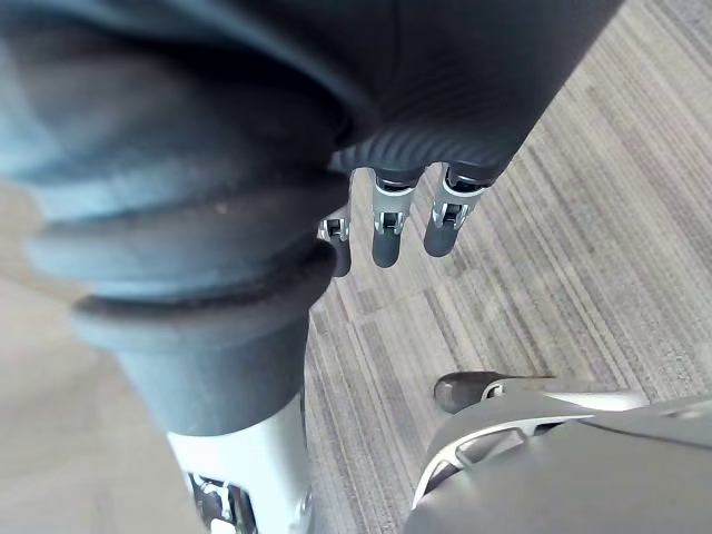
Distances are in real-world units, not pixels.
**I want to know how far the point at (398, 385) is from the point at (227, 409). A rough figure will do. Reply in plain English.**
The distance is about 0.52 m.

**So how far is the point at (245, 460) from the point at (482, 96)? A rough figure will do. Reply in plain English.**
Around 0.09 m.

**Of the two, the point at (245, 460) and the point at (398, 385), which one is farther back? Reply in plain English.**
That's the point at (398, 385).

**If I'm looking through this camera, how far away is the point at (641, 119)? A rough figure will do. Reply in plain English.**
Roughly 0.51 m from the viewpoint.

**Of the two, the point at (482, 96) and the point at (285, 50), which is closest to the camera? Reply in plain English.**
The point at (285, 50) is closer.

